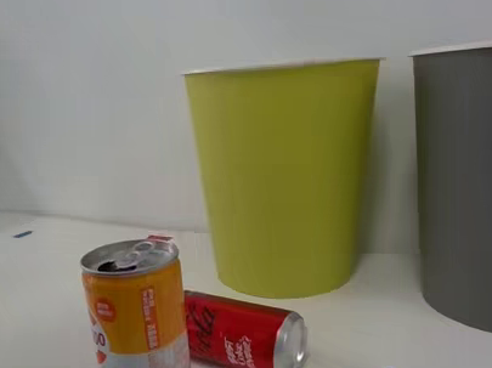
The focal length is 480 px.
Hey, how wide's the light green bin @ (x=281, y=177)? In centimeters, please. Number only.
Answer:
17
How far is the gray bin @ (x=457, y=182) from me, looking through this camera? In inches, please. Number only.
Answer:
15
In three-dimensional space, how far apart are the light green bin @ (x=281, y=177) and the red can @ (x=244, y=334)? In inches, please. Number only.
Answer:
7
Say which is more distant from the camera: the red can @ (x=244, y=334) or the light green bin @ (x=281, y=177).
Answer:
light green bin
